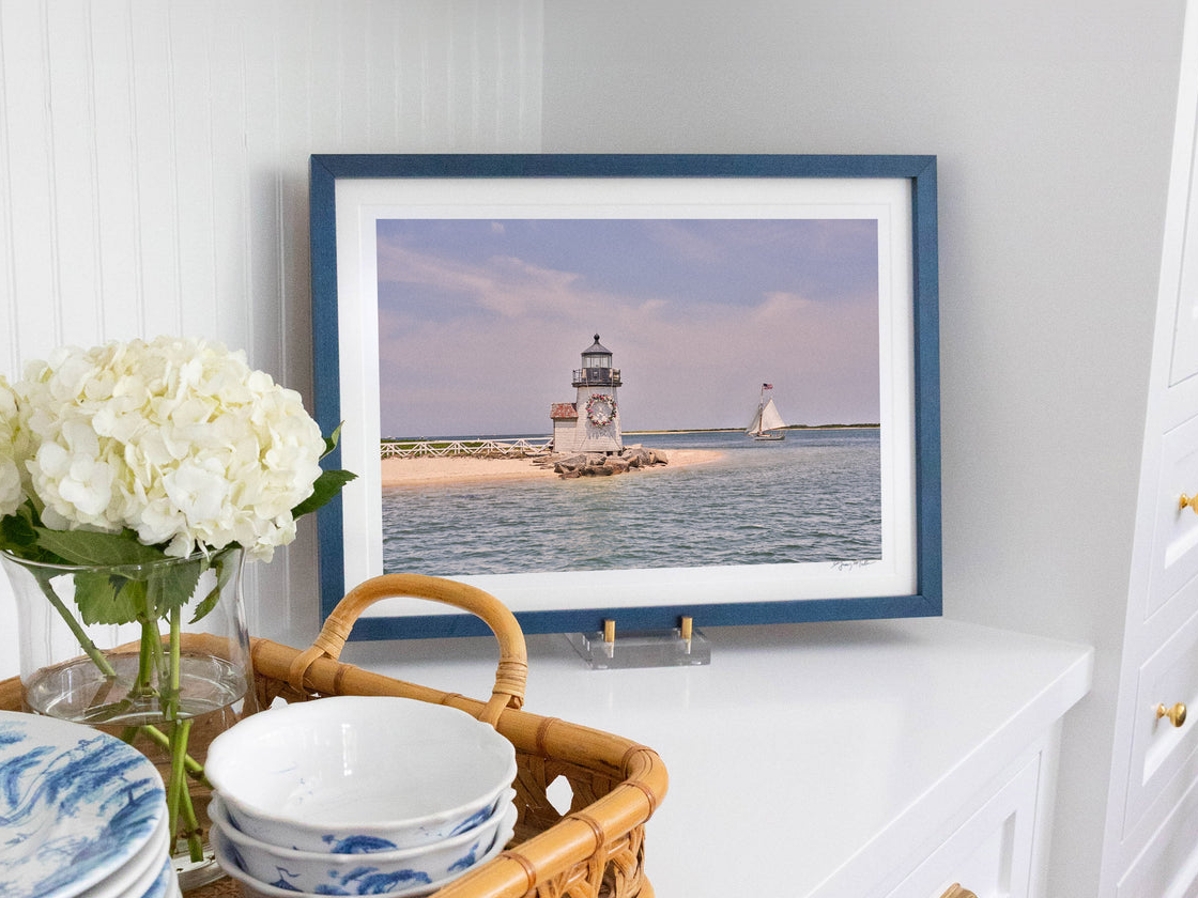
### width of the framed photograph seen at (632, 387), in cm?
about 47.7 cm

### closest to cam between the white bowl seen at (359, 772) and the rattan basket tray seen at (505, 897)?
the rattan basket tray

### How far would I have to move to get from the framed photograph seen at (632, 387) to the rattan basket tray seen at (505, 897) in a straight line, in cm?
about 62.3 cm

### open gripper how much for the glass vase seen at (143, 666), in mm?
about 120 mm

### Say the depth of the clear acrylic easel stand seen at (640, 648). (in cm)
about 134.6 cm

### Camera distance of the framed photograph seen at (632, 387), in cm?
about 135.0 cm

